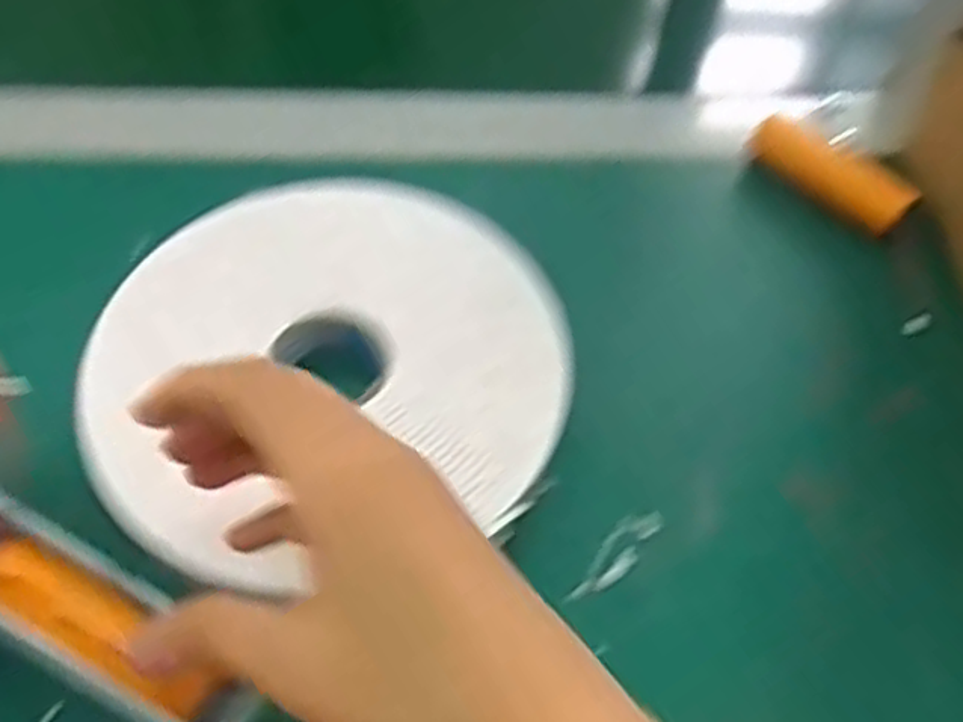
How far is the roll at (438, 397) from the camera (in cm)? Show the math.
Endpoints: (76, 381), (574, 381)
Actual span ≈ 17.7 cm
Span in pixels = 574 − 76 = 498 px
Focal length ≈ 990 px
Depth = focal length × actual span ÷ span in pixels = 990 × 17.7 ÷ 498 = 35.2 cm
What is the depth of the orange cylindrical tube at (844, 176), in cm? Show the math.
Endpoints: (759, 123), (903, 219)
Actual span ≈ 7.2 cm
Span in pixels = √((903 − 759)² + (219 − 123)²) = 173 px
Depth = focal length × actual span ÷ span in pixels = 990 × 7.2 ÷ 173 = 41.2 cm
